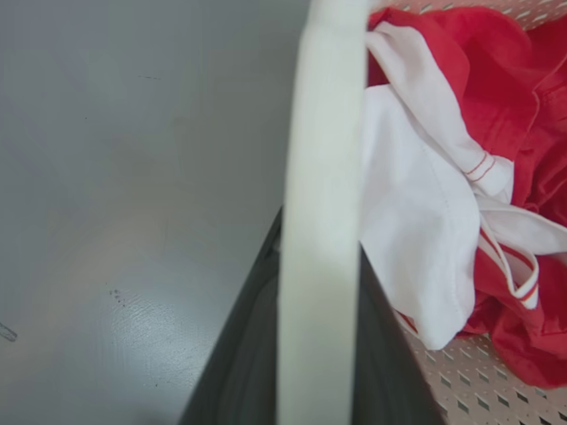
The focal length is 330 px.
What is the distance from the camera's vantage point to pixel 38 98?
0.758ft

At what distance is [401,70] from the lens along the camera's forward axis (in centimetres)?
11.8

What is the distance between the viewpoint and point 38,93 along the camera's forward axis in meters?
0.23

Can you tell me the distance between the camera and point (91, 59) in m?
0.23

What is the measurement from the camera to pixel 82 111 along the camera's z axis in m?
0.23

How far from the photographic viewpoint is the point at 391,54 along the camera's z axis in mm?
118

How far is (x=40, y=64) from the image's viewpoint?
0.23 metres

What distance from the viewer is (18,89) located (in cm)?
23.1

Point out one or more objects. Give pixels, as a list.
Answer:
- white handle bar (319, 131)
